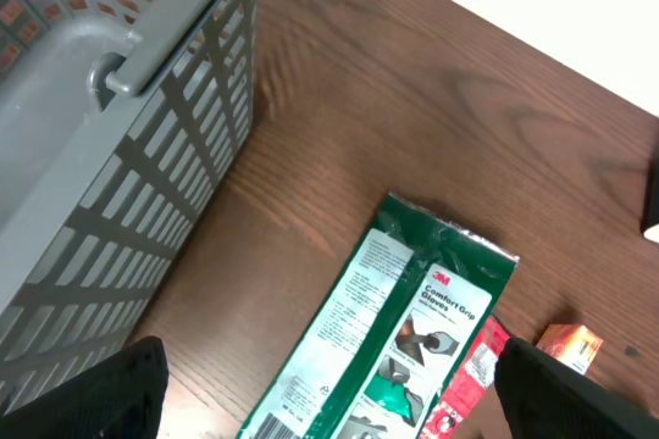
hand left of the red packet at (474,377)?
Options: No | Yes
Yes
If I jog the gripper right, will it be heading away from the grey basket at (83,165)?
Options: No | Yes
Yes
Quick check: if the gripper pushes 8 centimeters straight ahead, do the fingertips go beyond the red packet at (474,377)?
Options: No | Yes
No
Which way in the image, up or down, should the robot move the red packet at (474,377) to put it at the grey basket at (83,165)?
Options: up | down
up
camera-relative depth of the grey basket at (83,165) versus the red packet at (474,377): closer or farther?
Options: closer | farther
closer
